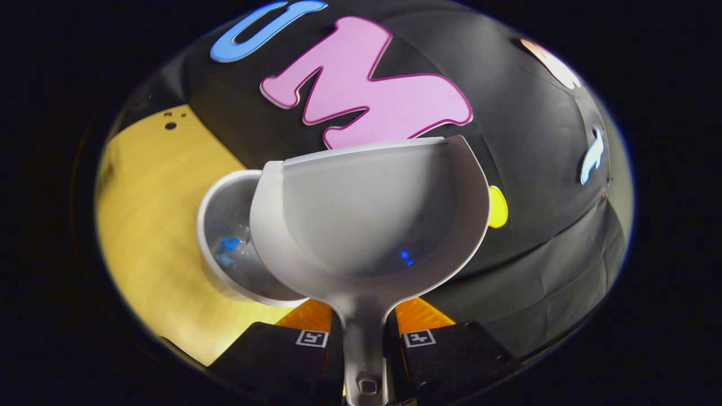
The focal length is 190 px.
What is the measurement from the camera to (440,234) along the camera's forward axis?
14.7 centimetres

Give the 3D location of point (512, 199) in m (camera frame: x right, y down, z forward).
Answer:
(0.392, -0.023, 0.349)

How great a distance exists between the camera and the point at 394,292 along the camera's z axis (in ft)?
0.370

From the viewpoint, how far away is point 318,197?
0.543ft

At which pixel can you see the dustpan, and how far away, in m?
(367, 219), 0.158 m

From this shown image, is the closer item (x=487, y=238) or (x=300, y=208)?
(x=300, y=208)

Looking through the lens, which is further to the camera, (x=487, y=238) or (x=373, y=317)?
(x=487, y=238)

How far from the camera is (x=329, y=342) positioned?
0.207ft

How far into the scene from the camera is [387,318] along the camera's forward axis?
0.290 ft

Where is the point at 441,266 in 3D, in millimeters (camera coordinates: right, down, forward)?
(61, 51, 121)

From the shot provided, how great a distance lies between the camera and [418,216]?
15.2 cm

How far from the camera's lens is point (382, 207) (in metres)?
0.158

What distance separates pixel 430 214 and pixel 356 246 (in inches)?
2.83

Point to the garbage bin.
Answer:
[225, 242]

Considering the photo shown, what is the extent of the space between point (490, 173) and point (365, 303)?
0.393 metres

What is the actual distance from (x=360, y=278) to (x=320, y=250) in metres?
0.046

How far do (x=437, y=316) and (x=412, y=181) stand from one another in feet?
0.410

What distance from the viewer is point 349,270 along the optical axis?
15.0 cm

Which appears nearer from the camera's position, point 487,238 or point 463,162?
point 463,162
